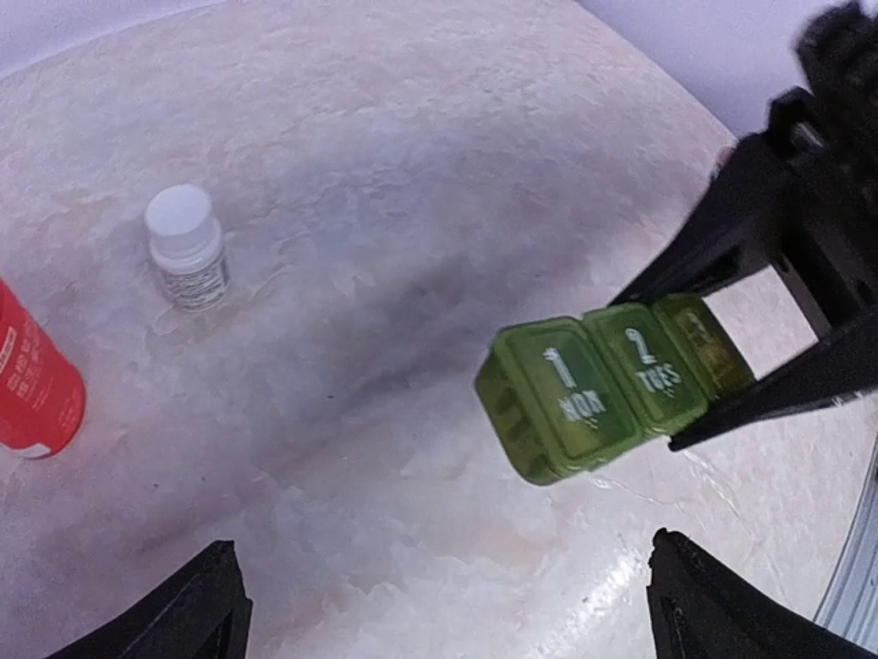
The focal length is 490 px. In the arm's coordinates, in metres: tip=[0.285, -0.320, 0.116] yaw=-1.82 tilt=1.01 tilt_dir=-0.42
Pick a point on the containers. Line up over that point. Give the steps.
Containers: pixel (611, 393)
Going straight down, the gripper lands at: (377, 579)
Gap right in the picture: about 0.040 m
Gap up in the picture: about 0.040 m
Picture right, in the arm's axes = (cos(yaw), sin(yaw)) = (cos(-1.82), sin(-1.82)) = (-0.247, -0.969)
Picture up, in the arm's axes = (-sin(yaw), cos(yaw)) = (0.969, -0.247)
Move = gap right * picture right + gap up * picture up = 0.040 * (-0.247, -0.969) + 0.040 * (0.969, -0.247) = (0.029, -0.049) m
Target = tip + move = (0.285, -0.320) + (0.029, -0.049) = (0.314, -0.369) m
Length of the move = sqrt(0.029^2 + (-0.049)^2) = 0.057 m
Already lined up (within 0.02 m)? 0.057 >= 0.02, so no
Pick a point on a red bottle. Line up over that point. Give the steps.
Red bottle: pixel (34, 383)
Going straight down, the gripper lands at: (377, 579)
Gap right in the picture: about -0.140 m
Gap up in the picture: about 0.049 m
Picture right, in the arm's axes = (cos(yaw), sin(yaw)) = (cos(-1.82), sin(-1.82)) = (-0.247, -0.969)
Picture up, in the arm's axes = (-sin(yaw), cos(yaw)) = (0.969, -0.247)
Move = gap right * picture right + gap up * picture up = -0.140 * (-0.247, -0.969) + 0.049 * (0.969, -0.247) = (0.082, 0.124) m
Target = tip + move = (0.285, -0.320) + (0.082, 0.124) = (0.367, -0.196) m
Length of the move = sqrt(0.082^2 + 0.124^2) = 0.149 m
Already lined up (within 0.02 m)? 0.149 >= 0.02, so no
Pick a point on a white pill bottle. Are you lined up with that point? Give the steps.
White pill bottle: pixel (185, 247)
Going straight down, the gripper lands at: (377, 579)
Gap right in the picture: about -0.093 m
Gap up in the picture: about 0.117 m
Picture right, in the arm's axes = (cos(yaw), sin(yaw)) = (cos(-1.82), sin(-1.82)) = (-0.247, -0.969)
Picture up, in the arm's axes = (-sin(yaw), cos(yaw)) = (0.969, -0.247)
Move = gap right * picture right + gap up * picture up = -0.093 * (-0.247, -0.969) + 0.117 * (0.969, -0.247) = (0.136, 0.061) m
Target = tip + move = (0.285, -0.320) + (0.136, 0.061) = (0.421, -0.259) m
Length of the move = sqrt(0.136^2 + 0.061^2) = 0.149 m
Lined up (within 0.02 m)? 0.149 >= 0.02, so no
